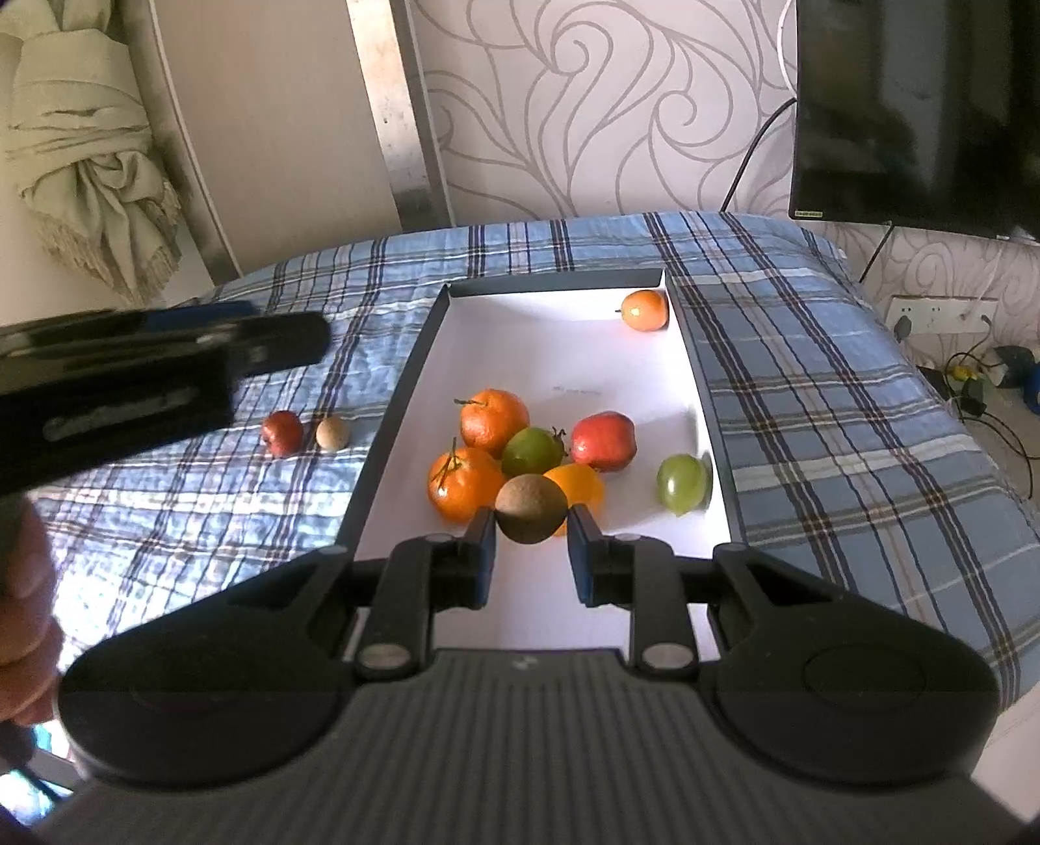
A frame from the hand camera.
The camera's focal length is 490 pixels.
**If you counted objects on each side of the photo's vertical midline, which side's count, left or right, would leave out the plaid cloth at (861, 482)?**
left

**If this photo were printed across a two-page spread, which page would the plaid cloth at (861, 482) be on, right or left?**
right

